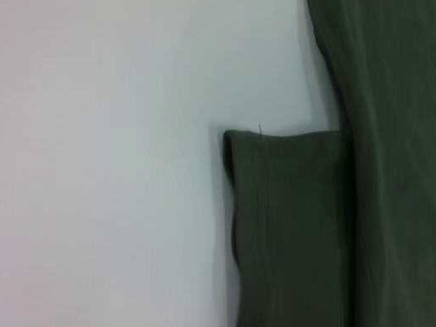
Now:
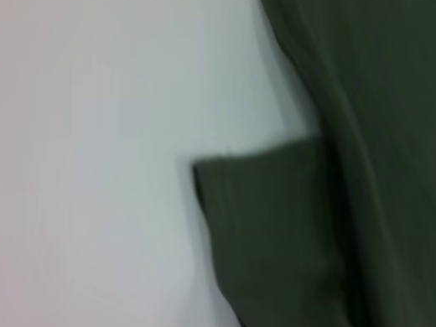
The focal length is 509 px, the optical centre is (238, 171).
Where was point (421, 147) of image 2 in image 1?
[426, 159]
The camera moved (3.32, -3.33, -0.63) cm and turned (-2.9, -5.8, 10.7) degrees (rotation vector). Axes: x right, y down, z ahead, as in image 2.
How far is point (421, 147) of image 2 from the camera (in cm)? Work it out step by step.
In image 1: (426, 159)
Lens distortion: small
With the camera's turn undone = (426, 159) rotated by (2.9, 5.8, -10.7) degrees = (479, 91)
Disparity in x = 479 - 421 = 58 px
Pixels from centre = 479 - 238 = 241 px
Depth = (focal length · move right - pixels from centre · move ahead) / disparity = (509 · 3.32 - 241 · (-0.63)) / 58 = (1689.88 - (-151.83)) / 58 = 1841.71 / 58 = 31.8 cm
